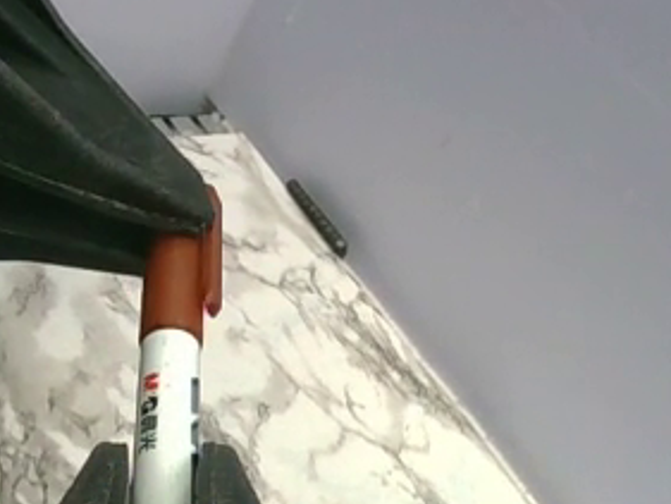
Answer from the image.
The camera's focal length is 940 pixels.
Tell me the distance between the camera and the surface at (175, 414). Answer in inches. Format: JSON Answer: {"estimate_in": 5.4}
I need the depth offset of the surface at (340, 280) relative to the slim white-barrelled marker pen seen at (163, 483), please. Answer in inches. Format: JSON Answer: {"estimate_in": 23.6}
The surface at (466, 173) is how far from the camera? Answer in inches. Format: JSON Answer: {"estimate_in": 26.5}
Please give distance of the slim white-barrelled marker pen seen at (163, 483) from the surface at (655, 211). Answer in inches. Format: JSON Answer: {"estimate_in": 20.1}
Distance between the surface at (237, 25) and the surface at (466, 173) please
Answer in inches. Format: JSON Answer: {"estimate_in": 9.9}
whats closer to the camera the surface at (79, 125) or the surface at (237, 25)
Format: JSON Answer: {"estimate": "surface at (79, 125)"}
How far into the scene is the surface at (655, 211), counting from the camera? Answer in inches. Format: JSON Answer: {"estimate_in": 23.0}
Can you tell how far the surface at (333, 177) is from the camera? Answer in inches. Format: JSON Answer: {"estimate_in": 29.8}
